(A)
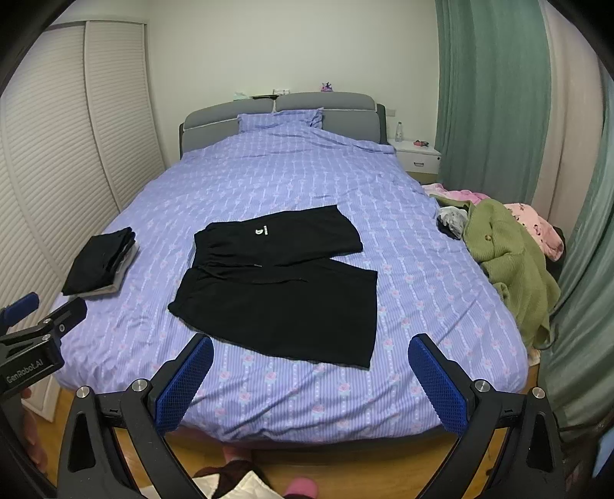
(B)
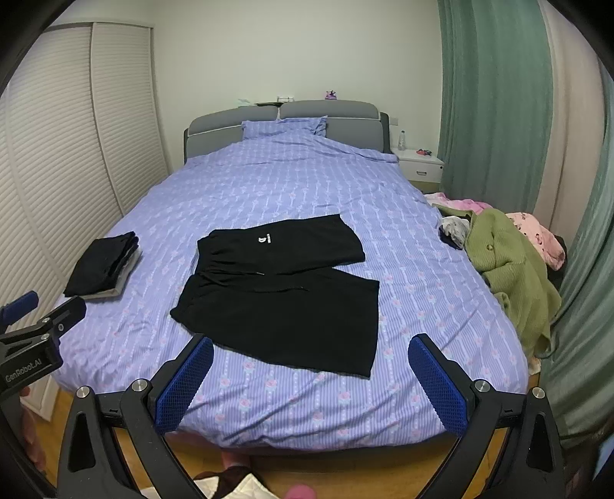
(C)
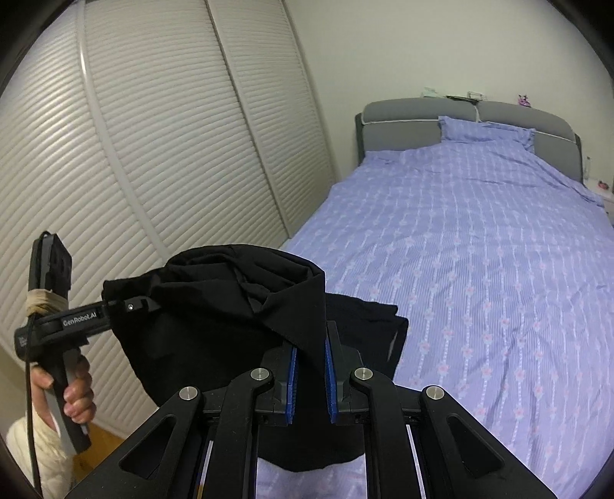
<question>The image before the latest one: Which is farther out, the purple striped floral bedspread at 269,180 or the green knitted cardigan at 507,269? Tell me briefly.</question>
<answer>The purple striped floral bedspread is further away.</answer>
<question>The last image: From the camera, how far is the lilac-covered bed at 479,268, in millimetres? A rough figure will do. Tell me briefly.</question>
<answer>Depth: 522 mm.</answer>
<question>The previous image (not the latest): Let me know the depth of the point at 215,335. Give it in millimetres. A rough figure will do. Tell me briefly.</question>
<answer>Close to 505 mm.</answer>
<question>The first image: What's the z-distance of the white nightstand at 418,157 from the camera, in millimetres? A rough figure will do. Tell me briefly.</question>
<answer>The white nightstand at 418,157 sits about 1895 mm away.</answer>
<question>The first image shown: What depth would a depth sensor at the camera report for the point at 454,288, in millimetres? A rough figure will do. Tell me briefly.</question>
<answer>Roughly 574 mm from the viewpoint.</answer>
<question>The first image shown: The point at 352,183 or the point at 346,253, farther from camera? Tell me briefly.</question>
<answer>The point at 352,183 is further.</answer>
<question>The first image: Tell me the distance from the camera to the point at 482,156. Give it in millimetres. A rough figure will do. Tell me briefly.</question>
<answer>About 1254 mm from the camera.</answer>
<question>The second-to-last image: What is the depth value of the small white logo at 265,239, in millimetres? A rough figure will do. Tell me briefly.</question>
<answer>Maybe 772 mm.</answer>
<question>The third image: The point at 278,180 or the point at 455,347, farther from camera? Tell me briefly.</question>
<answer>The more distant is the point at 278,180.</answer>
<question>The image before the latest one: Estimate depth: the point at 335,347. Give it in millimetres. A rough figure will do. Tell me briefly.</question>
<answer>487 mm.</answer>
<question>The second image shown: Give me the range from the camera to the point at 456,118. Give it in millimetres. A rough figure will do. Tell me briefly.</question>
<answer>I'd estimate 1402 mm.</answer>
